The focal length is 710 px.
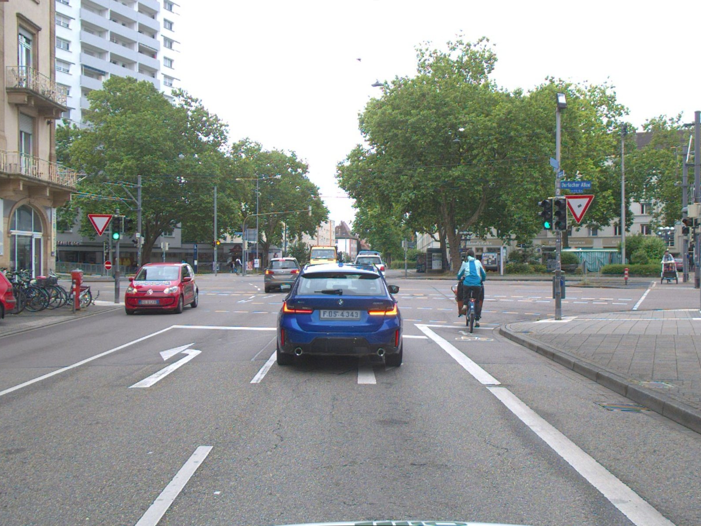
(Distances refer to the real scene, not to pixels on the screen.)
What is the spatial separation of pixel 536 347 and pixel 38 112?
2812cm

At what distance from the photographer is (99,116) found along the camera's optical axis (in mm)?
80430

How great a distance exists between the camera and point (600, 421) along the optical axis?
272 inches

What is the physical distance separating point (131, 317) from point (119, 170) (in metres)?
58.5

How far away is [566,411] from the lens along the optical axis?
742 centimetres

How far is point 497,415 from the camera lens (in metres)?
7.15

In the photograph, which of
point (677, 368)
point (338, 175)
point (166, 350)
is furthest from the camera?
point (338, 175)

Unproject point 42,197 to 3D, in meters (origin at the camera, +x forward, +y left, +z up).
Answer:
(31.94, 13.70, 2.80)

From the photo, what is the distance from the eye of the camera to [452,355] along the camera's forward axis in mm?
11559

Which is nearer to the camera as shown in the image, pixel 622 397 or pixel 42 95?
pixel 622 397

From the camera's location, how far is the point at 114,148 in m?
78.6

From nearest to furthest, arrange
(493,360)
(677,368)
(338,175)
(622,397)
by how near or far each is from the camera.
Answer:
(622,397), (677,368), (493,360), (338,175)

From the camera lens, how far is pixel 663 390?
7.86 meters

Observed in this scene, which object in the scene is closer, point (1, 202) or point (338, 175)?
point (1, 202)

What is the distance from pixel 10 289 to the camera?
17.6m

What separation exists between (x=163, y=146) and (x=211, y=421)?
74.0m

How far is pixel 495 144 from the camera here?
5690cm

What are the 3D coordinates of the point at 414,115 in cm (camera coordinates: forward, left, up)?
(5917, -539, 1179)

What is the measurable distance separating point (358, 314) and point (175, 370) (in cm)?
285

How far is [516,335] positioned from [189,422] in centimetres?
896

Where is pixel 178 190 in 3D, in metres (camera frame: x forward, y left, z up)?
(80.11, 19.34, 7.76)

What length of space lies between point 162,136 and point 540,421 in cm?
7473

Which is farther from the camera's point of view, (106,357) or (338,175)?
(338,175)
